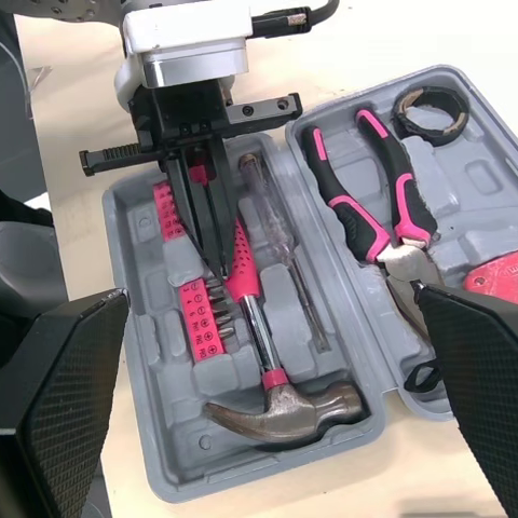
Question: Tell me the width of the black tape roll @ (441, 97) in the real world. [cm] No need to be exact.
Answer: ~5 centimeters

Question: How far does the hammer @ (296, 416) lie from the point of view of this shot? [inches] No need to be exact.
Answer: ~8 inches

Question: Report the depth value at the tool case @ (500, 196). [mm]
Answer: ~241 millimeters

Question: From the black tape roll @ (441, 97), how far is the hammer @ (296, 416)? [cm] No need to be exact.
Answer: ~23 centimeters

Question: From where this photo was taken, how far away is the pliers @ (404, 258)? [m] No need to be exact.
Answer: ~0.23 meters

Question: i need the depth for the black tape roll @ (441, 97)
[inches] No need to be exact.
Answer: ~11 inches

